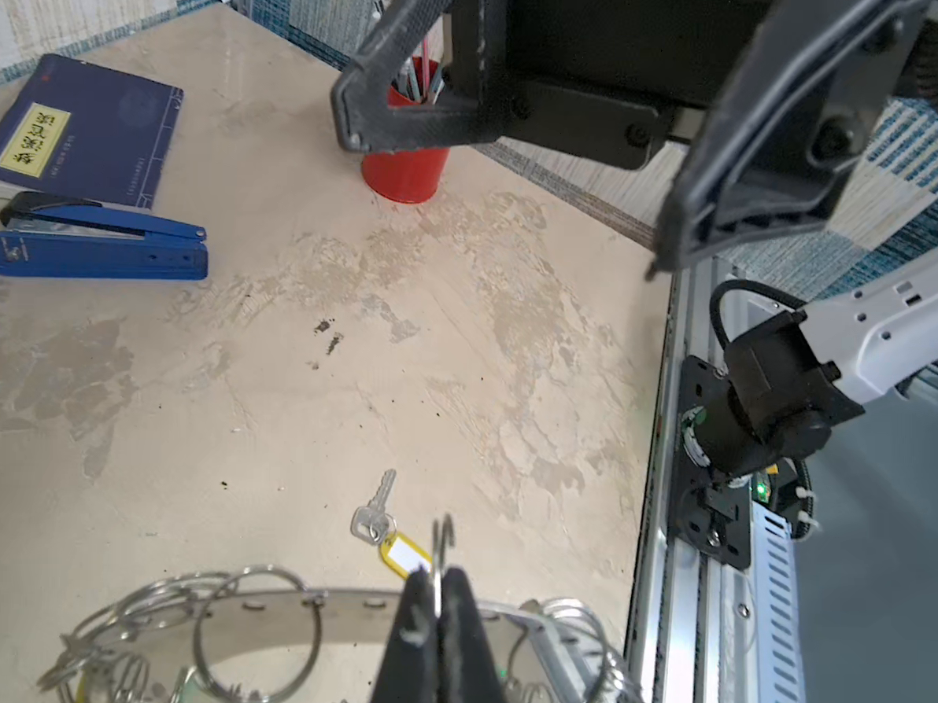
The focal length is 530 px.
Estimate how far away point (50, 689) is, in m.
0.274
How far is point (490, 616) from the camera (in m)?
0.147
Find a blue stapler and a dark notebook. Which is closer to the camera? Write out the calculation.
Blue stapler: at (93, 238), depth ≈ 40.5 cm
Dark notebook: at (80, 129), depth ≈ 50.0 cm
Depths: 40.5 < 50.0
Closer: blue stapler
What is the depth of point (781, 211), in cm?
12.0
